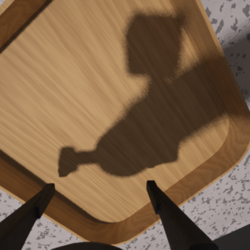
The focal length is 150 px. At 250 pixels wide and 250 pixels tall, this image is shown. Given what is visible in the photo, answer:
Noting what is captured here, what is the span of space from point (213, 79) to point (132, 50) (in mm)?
73

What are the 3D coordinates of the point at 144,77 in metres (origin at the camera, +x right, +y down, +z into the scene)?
(0.016, -0.039, 0.121)

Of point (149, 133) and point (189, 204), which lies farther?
point (189, 204)

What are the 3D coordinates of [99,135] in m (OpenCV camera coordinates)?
(-0.023, 0.009, 0.130)

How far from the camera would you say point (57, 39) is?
0.10m

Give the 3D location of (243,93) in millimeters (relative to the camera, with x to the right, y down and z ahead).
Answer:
(112, -30, 148)

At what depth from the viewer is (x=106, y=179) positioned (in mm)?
146

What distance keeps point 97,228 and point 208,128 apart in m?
0.15

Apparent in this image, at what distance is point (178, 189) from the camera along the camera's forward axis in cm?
15.7

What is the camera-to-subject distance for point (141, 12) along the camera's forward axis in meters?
0.11

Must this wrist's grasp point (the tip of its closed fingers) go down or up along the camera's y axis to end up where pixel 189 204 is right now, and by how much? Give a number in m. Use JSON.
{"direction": "down", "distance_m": 0.045}

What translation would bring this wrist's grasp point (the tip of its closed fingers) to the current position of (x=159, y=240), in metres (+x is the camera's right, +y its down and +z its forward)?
(0.065, 0.101, 0.076)

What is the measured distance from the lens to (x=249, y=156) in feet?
0.58

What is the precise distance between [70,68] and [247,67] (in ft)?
0.51

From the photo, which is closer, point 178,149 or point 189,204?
point 178,149

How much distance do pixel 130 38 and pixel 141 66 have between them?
0.86 inches

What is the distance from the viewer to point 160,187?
0.16 m

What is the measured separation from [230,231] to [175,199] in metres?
0.14

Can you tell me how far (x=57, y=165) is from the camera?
13.1 centimetres

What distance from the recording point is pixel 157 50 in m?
0.12

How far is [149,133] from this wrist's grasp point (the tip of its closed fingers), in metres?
0.06

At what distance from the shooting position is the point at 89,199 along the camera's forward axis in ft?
0.49

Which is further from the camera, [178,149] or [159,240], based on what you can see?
[159,240]

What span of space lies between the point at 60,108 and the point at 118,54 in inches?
2.42
